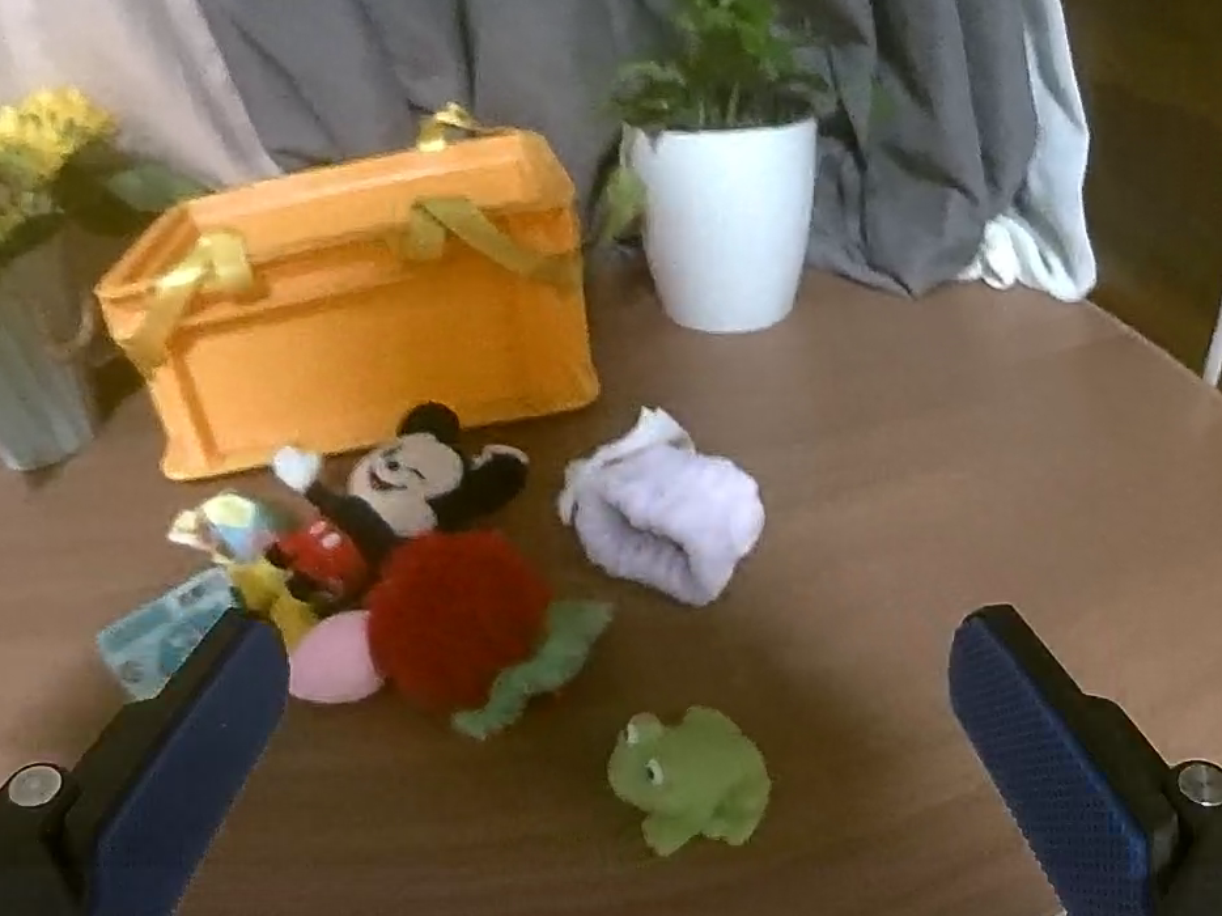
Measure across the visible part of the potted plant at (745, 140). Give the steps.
Physical span ≈ 13.1 cm
Edges: (625, 124), (815, 150)
Apparent span = √((815 - 625)² + (150 - 124)²) = 192 px
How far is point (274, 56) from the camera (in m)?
0.578
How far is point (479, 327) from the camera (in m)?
0.467
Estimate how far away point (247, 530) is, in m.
0.378
